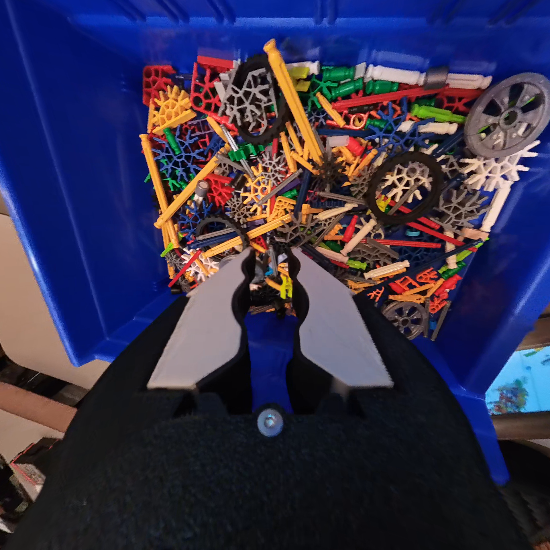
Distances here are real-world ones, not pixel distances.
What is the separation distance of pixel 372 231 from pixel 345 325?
119 millimetres

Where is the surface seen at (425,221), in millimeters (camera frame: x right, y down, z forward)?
(104, -37, 159)

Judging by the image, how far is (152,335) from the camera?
7.7 cm

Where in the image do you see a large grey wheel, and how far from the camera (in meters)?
(509,116), 0.129 meters

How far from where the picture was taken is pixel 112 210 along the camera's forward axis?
16.8 cm

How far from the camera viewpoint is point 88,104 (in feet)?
0.456

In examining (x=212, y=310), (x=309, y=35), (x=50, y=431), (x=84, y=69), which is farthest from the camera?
(x=50, y=431)

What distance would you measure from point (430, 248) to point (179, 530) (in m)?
0.196

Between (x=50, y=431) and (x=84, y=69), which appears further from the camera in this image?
(x=50, y=431)

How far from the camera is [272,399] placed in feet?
0.498

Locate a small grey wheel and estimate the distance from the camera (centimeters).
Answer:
(406, 318), 19.4 centimeters

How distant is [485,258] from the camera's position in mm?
163

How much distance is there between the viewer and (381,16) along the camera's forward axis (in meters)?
0.097

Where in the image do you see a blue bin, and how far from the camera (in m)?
(89, 178), 0.148 m

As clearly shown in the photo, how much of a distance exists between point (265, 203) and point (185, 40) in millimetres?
99

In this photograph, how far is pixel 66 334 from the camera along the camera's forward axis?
0.154m

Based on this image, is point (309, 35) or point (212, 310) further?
point (309, 35)

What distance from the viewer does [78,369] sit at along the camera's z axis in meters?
0.352

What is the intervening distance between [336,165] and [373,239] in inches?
2.34

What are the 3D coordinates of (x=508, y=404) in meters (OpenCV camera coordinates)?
(0.198, 0.110, 0.196)

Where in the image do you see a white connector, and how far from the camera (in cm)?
[406,187], 15.5 cm
